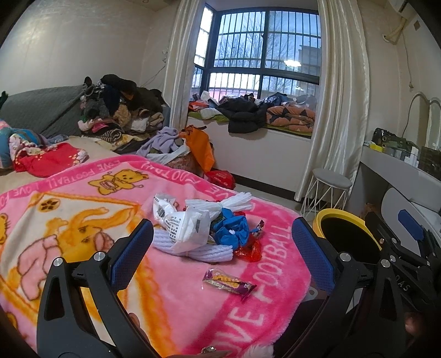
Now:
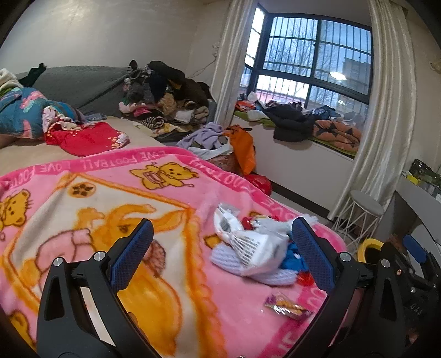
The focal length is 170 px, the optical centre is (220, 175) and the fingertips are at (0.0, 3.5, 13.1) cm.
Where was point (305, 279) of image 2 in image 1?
[248, 254]
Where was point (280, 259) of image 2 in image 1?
[205, 233]
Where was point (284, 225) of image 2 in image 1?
[216, 204]
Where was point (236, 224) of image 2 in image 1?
[169, 209]
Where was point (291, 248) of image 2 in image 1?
[224, 225]
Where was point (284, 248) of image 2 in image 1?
[207, 223]
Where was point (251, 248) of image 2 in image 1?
[175, 225]
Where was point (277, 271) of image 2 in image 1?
[211, 247]
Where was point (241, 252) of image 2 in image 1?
[168, 231]
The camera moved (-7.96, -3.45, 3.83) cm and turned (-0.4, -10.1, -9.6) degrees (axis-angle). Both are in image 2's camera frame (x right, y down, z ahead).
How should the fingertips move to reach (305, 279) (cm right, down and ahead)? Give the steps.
Match in image 1: (248, 254)
Lens distortion: too large to triangulate
Depth ≈ 23.8 cm
Right of the camera ≈ 15.5 cm
Down from the camera ≈ 18.9 cm
Offset = (right, down, depth) − fingertips = (15.5, 18.9, 23.8) − (0.0, 3.5, 13.1) = (15.5, 15.4, 10.7) cm
Between the fingers? no
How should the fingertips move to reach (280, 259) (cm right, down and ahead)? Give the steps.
Match in image 1: (205, 233)
Lens distortion: too large to triangulate
Depth ≈ 21.6 cm
Right of the camera ≈ 8.8 cm
Down from the camera ≈ 12.4 cm
Offset = (right, down, depth) − fingertips = (8.8, 12.4, 21.6) − (0.0, 3.5, 13.1) = (8.8, 8.9, 8.5) cm
Between the fingers? no
